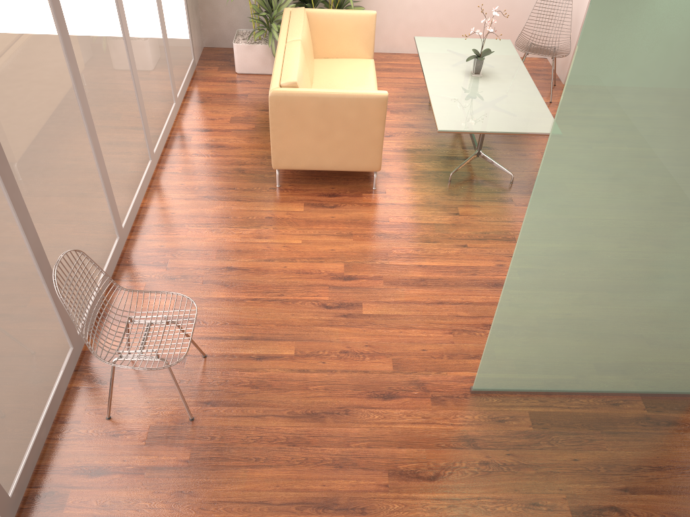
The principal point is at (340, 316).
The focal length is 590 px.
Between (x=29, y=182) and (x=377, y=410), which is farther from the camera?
(x=377, y=410)

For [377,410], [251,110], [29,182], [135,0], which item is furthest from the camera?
[251,110]

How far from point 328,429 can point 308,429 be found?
0.35 ft

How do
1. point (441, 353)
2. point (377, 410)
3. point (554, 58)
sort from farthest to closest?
1. point (554, 58)
2. point (441, 353)
3. point (377, 410)

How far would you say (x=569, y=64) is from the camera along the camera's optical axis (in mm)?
6262

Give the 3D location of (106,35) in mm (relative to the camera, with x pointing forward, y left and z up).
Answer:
(3792, 1494, 1793)

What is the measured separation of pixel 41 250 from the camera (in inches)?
117

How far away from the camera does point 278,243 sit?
14.1ft

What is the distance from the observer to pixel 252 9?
6522 mm

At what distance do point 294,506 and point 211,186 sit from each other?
2.86m

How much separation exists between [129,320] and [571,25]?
17.3 ft

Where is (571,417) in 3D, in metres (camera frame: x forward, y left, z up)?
(3.29, -1.28, -0.56)

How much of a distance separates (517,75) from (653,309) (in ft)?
9.94

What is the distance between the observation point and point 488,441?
3160mm

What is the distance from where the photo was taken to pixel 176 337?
3.61 meters

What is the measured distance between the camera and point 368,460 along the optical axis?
3056 mm

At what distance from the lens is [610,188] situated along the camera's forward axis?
7.99ft

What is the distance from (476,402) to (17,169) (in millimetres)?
2605

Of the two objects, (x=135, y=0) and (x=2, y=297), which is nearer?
(x=2, y=297)

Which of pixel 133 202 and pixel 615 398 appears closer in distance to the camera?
pixel 615 398

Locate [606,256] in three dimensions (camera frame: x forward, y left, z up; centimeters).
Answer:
(269, -121, 27)

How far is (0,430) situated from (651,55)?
3.00m

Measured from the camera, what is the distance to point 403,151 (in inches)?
208
